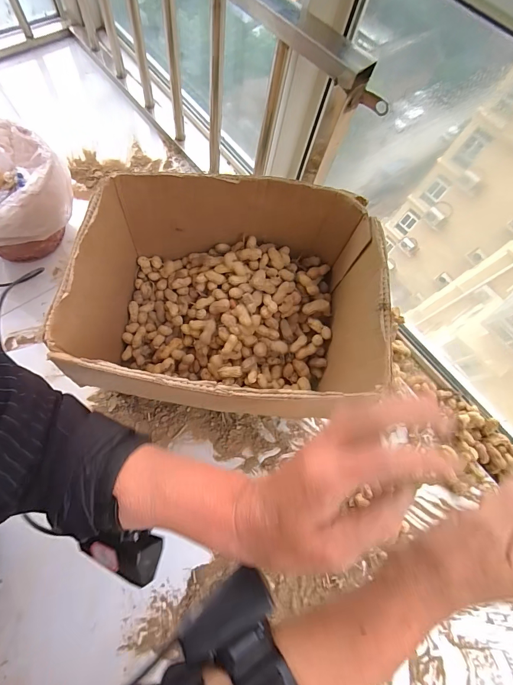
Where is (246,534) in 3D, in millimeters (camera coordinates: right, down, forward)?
(-9, 122, 243)

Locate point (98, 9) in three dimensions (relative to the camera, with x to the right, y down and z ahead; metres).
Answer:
(-0.370, -0.784, 0.676)

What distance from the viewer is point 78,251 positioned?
1.089 ft

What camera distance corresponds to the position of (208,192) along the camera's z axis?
1.289 ft

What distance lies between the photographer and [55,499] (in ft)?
0.878

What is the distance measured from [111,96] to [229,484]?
0.915 metres

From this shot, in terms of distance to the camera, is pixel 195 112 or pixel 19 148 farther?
pixel 195 112

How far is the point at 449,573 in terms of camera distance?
25.6 centimetres

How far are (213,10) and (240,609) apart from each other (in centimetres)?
64.5

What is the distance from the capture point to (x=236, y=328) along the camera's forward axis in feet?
1.536

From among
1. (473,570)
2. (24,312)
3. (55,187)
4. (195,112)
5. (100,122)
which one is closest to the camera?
(473,570)

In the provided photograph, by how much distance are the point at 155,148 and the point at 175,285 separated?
42.5cm

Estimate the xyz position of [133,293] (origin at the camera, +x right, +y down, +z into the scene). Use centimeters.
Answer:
(-20.3, -8.4, 53.6)

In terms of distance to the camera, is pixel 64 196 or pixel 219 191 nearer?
pixel 219 191

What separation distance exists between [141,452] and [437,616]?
0.227 metres

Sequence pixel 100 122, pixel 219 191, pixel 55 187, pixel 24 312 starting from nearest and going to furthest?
pixel 219 191
pixel 55 187
pixel 24 312
pixel 100 122

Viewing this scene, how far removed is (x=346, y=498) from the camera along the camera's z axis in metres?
0.212

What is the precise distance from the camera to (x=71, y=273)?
32.3 cm

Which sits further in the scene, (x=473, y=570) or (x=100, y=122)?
(x=100, y=122)

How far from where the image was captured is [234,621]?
0.269 metres

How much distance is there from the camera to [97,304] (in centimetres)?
41.0

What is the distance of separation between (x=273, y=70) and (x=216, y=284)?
0.934ft

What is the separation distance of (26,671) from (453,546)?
0.519 m
